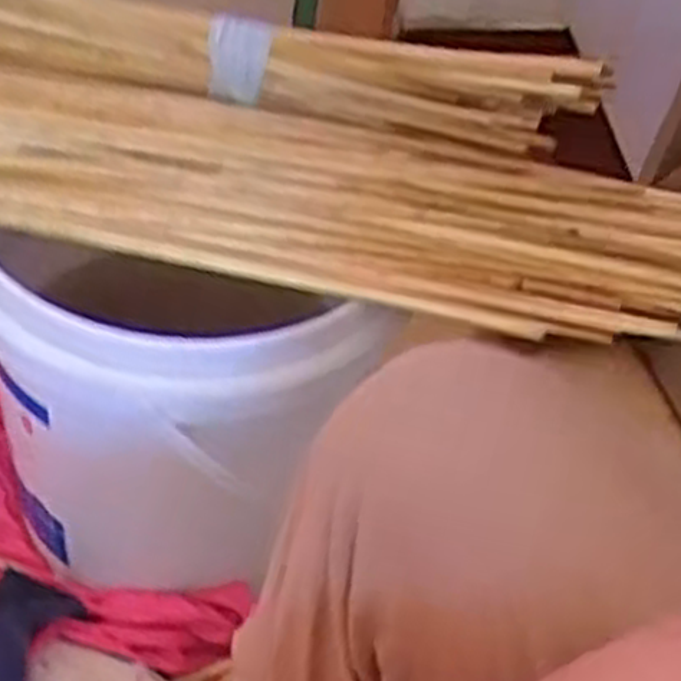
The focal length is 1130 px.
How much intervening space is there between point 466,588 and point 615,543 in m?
0.058

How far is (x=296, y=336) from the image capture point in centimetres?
60.8

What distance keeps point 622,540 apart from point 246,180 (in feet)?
1.071

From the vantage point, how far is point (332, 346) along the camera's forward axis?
620mm

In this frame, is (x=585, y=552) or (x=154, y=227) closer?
(x=585, y=552)

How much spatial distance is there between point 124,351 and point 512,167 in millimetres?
256

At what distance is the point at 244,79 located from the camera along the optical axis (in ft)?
2.290

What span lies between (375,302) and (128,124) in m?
0.188

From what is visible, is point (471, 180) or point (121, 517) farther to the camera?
point (121, 517)

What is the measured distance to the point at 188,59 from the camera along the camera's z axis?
0.692m

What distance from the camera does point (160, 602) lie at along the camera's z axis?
77.5cm

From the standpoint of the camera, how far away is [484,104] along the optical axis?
0.694 m

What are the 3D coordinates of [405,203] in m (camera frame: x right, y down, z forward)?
(0.035, -0.075, 0.659)

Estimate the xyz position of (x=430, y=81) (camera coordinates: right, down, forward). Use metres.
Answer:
(0.049, -0.146, 0.684)

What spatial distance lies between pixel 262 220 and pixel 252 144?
0.062m

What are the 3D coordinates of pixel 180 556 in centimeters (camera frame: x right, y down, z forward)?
(-11.2, 15.2, 77.8)

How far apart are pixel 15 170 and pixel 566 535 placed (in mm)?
389

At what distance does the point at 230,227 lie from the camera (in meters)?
0.640

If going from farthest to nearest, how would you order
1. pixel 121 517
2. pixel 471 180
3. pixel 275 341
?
pixel 121 517 > pixel 471 180 > pixel 275 341

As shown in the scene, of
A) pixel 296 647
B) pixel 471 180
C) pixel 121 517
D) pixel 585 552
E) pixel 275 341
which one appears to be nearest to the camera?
pixel 585 552

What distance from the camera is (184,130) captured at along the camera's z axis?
0.681 meters

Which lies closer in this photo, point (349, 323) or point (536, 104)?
point (349, 323)

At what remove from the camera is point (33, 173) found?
0.642 meters
